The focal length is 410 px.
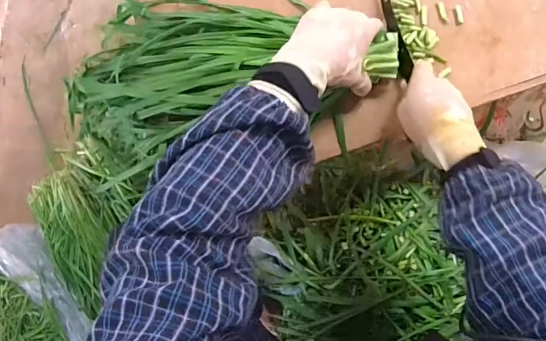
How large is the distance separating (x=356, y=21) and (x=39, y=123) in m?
1.014

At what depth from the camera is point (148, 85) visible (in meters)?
0.502

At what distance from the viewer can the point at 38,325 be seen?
84.8 cm

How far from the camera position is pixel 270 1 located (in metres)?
0.524

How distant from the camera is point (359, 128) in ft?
1.569

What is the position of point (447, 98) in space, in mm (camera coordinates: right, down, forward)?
(174, -73, 383)

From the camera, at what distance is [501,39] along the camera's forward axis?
446 mm

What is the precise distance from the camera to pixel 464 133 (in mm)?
347

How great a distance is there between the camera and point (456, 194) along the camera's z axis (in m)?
0.335

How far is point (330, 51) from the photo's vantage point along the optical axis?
0.389 meters

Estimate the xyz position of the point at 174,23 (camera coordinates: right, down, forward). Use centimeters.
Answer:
(-14.0, -19.1, 52.2)

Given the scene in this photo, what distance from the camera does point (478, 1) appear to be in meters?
0.460

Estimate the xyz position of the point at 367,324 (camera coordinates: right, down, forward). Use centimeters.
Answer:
(13.7, 24.2, 60.0)
